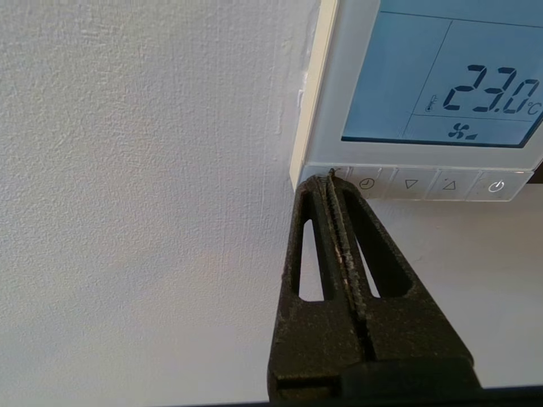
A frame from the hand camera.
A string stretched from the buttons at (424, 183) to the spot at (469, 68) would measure 3.9 cm.
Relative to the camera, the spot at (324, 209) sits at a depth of 10.8 cm.
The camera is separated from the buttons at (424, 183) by 12.5 cm.
